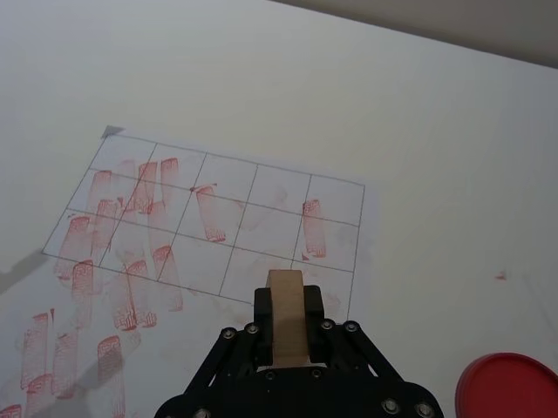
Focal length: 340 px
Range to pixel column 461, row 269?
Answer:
~23.0 centimeters
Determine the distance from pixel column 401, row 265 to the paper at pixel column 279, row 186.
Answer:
~10.1 centimeters
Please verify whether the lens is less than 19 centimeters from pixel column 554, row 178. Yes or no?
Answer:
no
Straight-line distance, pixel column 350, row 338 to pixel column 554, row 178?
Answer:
~22.7 centimeters
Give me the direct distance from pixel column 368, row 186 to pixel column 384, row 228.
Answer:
~3.4 centimeters
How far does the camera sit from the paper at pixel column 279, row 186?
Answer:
~25.4 centimeters
